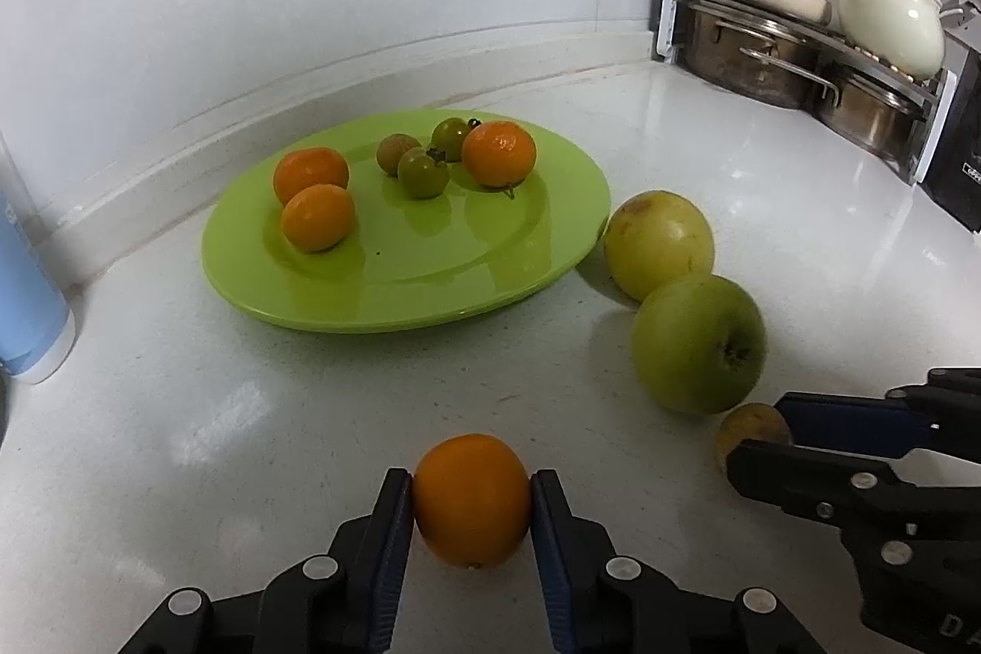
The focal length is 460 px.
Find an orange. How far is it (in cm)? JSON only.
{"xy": [473, 502], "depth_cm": 10.6}
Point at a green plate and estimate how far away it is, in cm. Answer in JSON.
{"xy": [402, 307], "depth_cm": 17.4}
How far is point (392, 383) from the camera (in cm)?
17.3
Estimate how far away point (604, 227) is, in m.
0.205
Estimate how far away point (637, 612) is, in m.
0.066
